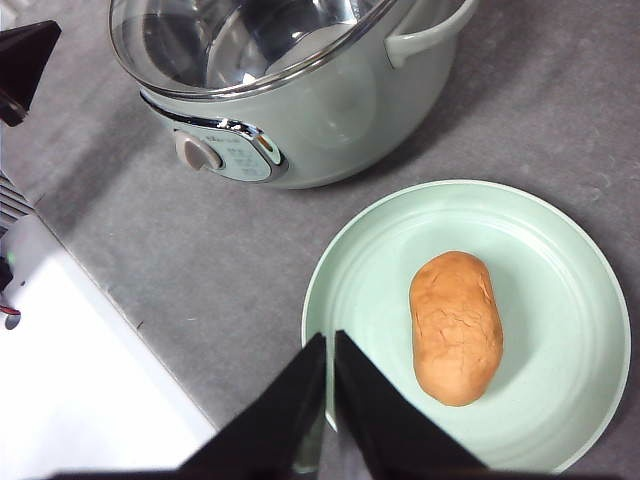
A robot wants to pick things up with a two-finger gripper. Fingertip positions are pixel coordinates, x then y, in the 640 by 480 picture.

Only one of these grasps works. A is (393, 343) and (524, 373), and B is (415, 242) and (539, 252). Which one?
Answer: A

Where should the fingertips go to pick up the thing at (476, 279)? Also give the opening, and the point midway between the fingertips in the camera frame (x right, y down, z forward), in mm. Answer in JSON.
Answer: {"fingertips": [[399, 330], [520, 327]], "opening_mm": 74, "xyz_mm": [82, 57, 288]}

